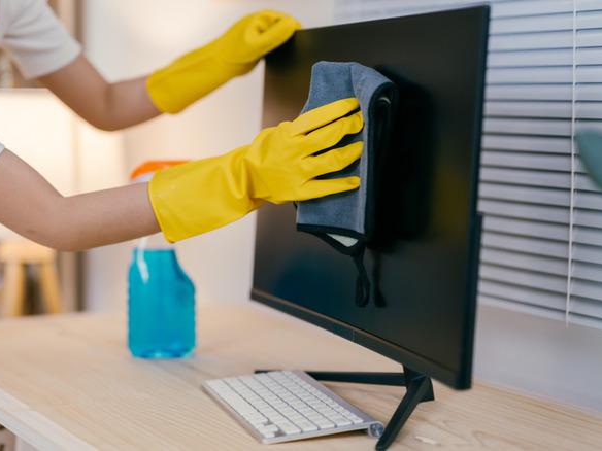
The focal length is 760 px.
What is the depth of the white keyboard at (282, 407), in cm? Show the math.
Edges: (202, 384), (383, 429)
Actual span ≈ 24.9 cm
Span in pixels = √((383 - 202)² + (429 - 384)²) = 187 px
Distance from the camera = focal length × actual span / span in pixels = 760 × 24.9 / 187 = 101.2 cm
